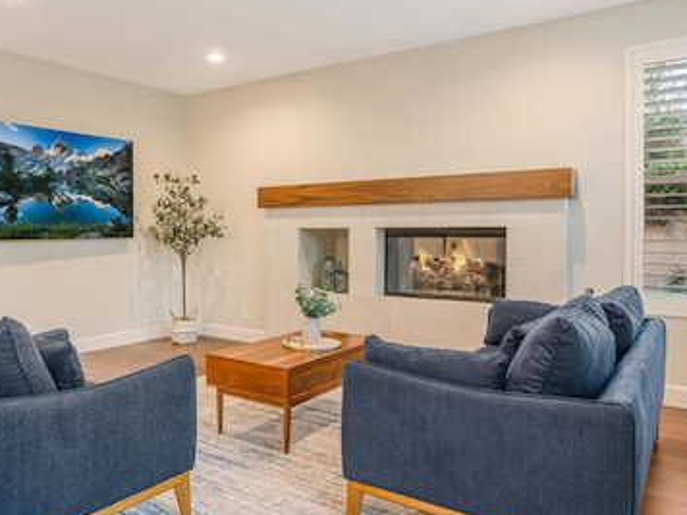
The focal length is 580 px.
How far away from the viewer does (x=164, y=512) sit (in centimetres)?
243

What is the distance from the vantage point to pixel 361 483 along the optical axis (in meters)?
2.30

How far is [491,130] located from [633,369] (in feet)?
9.67

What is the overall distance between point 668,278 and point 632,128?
1.05 meters

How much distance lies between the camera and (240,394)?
128 inches

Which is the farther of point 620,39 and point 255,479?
point 620,39

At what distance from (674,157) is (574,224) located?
2.44 feet

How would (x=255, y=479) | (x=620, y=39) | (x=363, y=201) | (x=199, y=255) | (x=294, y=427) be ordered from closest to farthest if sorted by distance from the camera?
1. (x=255, y=479)
2. (x=294, y=427)
3. (x=620, y=39)
4. (x=363, y=201)
5. (x=199, y=255)

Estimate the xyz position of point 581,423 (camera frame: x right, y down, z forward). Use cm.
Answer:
(69, 49, 190)

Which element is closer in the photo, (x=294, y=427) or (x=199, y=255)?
(x=294, y=427)

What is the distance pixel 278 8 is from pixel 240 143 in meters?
2.27

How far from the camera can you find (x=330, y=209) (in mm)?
5510

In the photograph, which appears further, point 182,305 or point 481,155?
point 182,305

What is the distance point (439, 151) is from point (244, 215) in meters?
2.19

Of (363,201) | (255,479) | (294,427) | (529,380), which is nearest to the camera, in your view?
(529,380)

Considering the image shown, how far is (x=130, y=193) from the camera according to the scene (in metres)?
5.76

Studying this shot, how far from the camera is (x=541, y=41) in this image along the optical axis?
4659mm

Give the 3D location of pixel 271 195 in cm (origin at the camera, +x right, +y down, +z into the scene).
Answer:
(-74, -62, 578)

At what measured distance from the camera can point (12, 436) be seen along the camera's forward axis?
1.62m

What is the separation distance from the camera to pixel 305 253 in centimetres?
583

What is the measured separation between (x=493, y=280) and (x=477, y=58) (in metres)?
1.81

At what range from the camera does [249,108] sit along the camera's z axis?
19.9ft

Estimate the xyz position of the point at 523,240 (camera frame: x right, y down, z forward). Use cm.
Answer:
(132, -14, 467)
